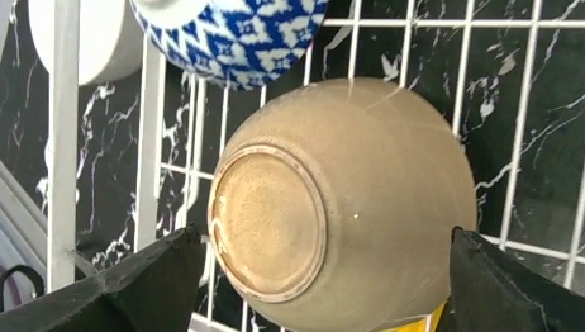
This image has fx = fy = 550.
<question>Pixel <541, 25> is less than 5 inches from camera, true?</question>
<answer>No.</answer>
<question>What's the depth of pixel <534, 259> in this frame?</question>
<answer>Roughly 9.6 inches.</answer>
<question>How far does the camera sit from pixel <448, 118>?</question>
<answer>Roughly 10.5 inches.</answer>
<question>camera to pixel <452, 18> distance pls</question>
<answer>Roughly 10.3 inches.</answer>
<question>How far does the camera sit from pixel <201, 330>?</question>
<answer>Roughly 15.0 inches.</answer>
